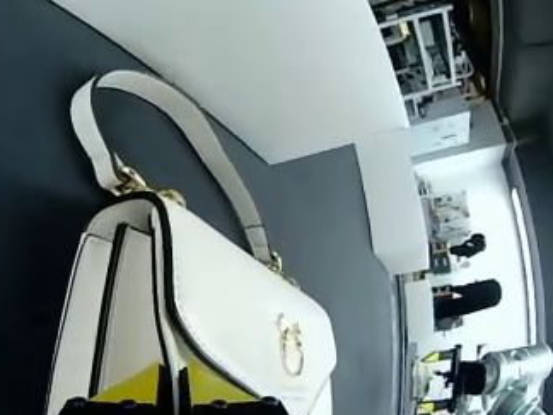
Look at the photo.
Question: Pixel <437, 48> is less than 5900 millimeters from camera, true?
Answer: yes

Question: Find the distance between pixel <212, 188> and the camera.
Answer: approximately 262 millimeters

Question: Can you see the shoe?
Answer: no

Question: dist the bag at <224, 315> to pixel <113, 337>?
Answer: approximately 42 millimeters

